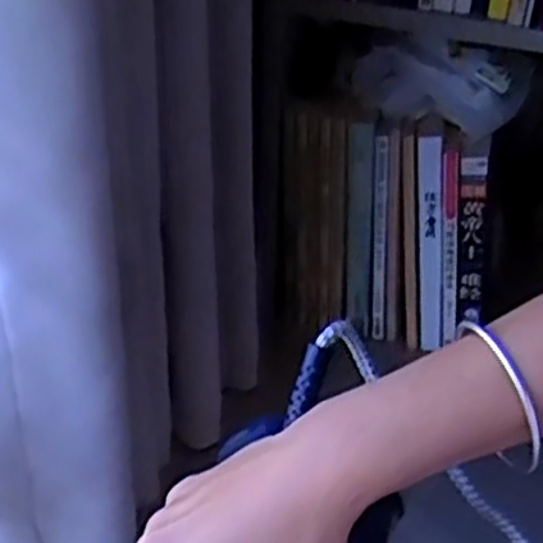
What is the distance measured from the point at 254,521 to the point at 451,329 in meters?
0.604

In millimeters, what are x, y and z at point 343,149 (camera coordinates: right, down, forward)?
(68, -113, 832)

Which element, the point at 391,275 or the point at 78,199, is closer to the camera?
the point at 78,199

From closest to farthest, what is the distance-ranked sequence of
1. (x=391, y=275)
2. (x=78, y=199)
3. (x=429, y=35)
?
1. (x=78, y=199)
2. (x=429, y=35)
3. (x=391, y=275)

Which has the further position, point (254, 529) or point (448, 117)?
point (448, 117)

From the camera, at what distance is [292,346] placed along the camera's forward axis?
0.941 m

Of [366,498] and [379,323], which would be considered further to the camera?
[379,323]

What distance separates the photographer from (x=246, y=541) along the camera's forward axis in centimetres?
32.7

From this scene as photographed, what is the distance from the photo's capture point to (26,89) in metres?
0.484

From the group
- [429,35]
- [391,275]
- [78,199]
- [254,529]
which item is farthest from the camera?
[391,275]

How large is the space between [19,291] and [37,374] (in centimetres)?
6.4

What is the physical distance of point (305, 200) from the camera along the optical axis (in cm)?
86.9

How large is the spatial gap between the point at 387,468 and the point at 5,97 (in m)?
0.292

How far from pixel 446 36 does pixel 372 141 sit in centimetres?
11.7

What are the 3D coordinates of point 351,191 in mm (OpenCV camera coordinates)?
(78, -77, 865)

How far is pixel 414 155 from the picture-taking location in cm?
81.8

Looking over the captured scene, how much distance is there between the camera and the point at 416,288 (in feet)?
2.948

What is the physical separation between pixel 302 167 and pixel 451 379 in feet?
1.751

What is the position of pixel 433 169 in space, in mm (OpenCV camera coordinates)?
(149, -93, 816)

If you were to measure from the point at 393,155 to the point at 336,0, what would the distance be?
0.147 meters

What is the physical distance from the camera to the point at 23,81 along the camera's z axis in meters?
0.482

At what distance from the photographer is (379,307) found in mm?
924

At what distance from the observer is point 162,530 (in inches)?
13.89
